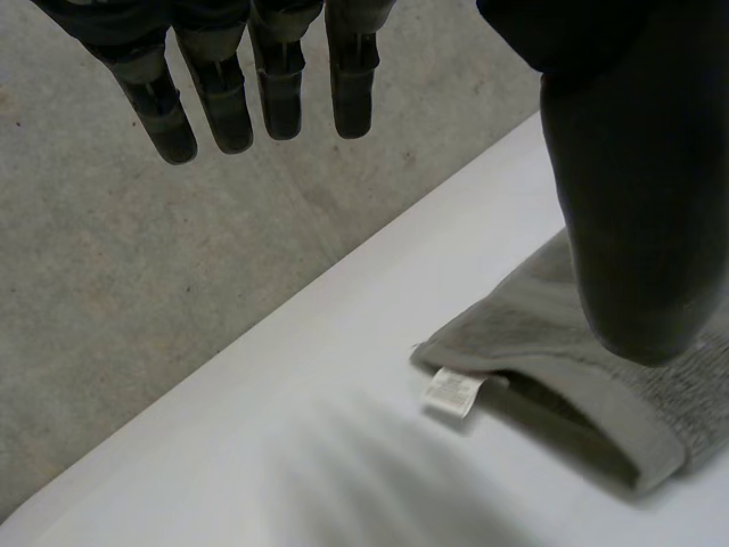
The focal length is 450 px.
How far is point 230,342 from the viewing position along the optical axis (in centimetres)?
66.1

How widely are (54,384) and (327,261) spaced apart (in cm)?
40.5

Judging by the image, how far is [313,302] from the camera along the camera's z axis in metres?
0.630

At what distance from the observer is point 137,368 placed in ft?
1.994

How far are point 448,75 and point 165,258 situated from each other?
575 millimetres

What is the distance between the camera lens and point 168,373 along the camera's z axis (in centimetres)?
62.6

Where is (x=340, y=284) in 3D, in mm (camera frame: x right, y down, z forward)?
(-37, 10, 639)

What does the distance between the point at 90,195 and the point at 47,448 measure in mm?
329

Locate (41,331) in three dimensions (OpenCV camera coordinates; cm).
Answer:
(-40.6, 6.7, 55.5)

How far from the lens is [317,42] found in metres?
0.687

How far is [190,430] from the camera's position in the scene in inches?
19.15

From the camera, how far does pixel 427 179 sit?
800 mm

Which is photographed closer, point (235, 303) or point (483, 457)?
point (483, 457)

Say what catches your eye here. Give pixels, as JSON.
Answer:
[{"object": "towel", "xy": [546, 343]}, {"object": "small white label", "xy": [451, 392]}]

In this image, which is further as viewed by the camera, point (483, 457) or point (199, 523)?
point (199, 523)

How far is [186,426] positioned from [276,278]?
0.259 m

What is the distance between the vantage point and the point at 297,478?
333 mm

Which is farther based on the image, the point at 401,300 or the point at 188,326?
the point at 188,326
